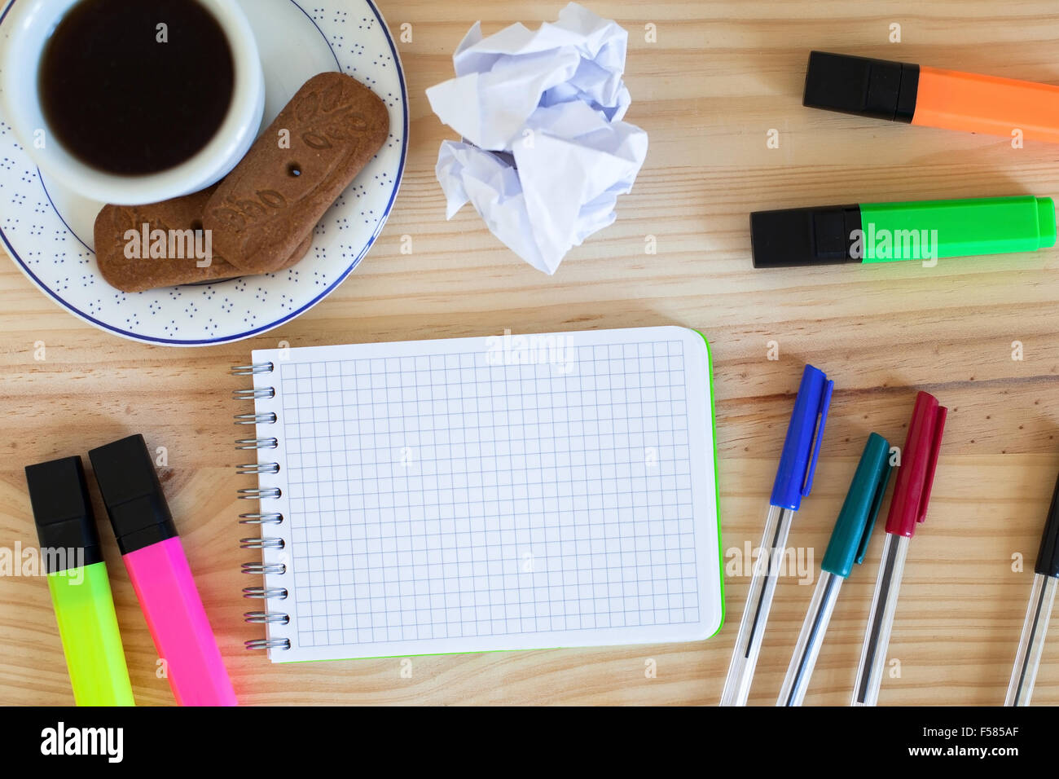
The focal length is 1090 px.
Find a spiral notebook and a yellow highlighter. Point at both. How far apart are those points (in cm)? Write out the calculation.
Spiral notebook: pixel (483, 492), depth ≈ 37.1 cm
Yellow highlighter: pixel (78, 584), depth ≈ 36.0 cm
Offset across the image ≈ 13.6 cm
Depth offset = 37.1 - 36.0 = 1.1 cm
Total distance = √(offset across the image² + depth offset²) = √(13.6² + 1.1²) = 13.6 cm
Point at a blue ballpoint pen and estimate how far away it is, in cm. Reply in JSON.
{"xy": [779, 527], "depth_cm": 37.0}
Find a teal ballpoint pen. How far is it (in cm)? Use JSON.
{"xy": [840, 562], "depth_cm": 36.2}
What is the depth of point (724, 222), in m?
0.372
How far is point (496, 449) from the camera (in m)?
0.371
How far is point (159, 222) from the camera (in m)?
0.347
